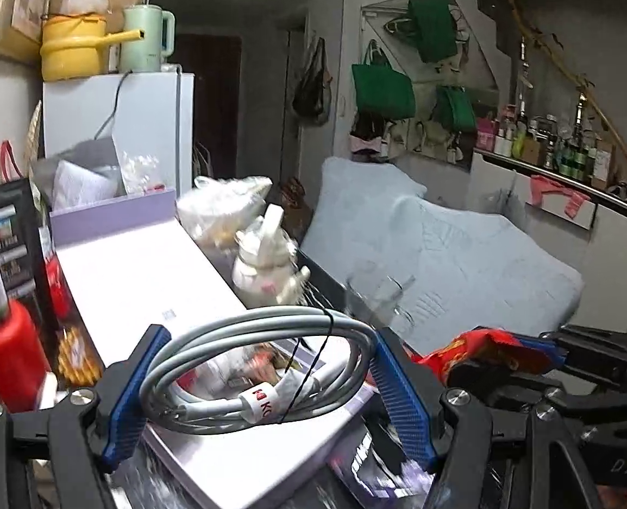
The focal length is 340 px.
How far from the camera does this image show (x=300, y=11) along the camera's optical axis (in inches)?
88.84

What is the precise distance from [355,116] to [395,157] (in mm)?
477

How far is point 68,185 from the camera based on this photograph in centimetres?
49.2

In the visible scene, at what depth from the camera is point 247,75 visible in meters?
3.470

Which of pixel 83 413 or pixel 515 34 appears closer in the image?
pixel 83 413

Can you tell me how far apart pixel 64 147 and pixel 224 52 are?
10.530ft

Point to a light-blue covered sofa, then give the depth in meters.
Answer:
(447,265), 0.633 meters

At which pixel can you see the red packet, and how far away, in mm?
(475, 349), 129 mm

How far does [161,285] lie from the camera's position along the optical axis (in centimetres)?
44.4

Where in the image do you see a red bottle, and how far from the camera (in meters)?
(2, 347), 0.207 meters

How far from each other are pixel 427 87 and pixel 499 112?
2.344 ft

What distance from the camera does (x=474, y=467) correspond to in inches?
2.15

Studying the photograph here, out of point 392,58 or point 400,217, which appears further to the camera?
point 392,58

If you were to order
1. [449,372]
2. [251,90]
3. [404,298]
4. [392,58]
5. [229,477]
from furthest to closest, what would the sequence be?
[251,90], [392,58], [404,298], [229,477], [449,372]

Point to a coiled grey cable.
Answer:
[252, 363]

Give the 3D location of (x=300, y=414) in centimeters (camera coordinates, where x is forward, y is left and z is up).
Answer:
(10.5, 0.3, -5.5)

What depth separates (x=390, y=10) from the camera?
182.0 centimetres

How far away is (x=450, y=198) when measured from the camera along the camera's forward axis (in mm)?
2243

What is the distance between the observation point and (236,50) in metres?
3.326

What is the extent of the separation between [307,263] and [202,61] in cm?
350.0

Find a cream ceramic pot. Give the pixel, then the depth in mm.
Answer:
(268, 265), 495 mm

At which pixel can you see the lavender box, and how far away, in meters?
(138,265), 0.446 meters

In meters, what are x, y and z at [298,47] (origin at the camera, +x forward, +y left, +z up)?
(2.694, 0.086, 1.932)
